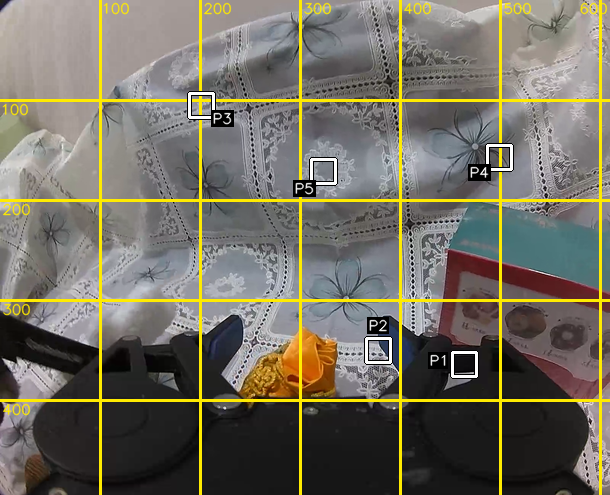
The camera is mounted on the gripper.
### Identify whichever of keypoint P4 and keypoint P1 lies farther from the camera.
Keypoint P4

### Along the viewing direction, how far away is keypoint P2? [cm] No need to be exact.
About 19 cm

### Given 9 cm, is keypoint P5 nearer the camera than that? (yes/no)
No

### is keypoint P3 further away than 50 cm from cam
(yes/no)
No

